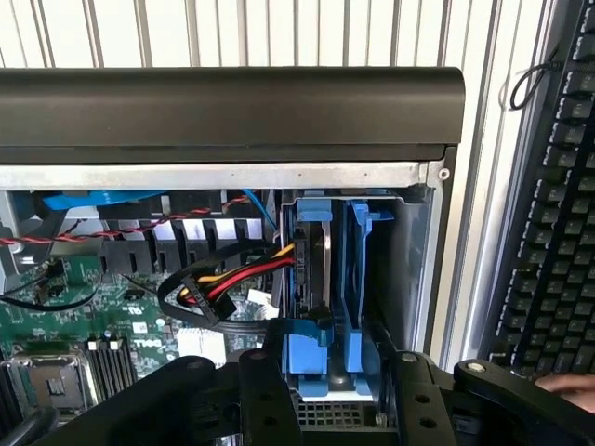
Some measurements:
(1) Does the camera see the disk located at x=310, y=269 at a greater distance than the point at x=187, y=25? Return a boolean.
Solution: false
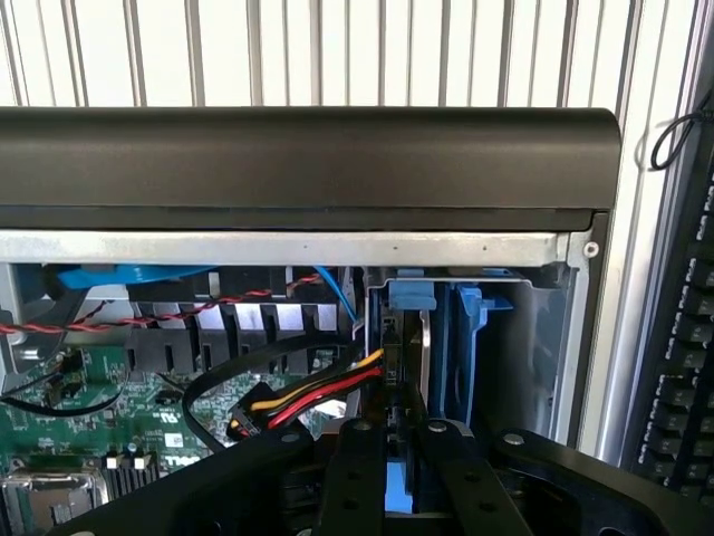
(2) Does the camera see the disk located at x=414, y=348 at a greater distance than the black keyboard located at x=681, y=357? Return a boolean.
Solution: false
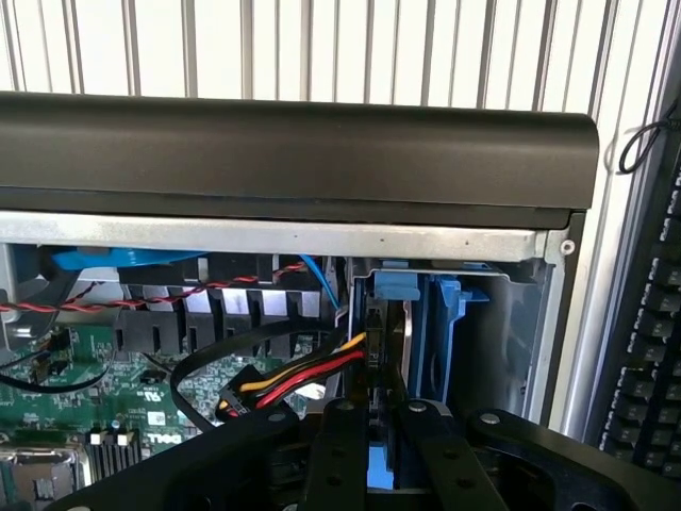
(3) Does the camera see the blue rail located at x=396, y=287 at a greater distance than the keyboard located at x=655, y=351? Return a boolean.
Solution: false
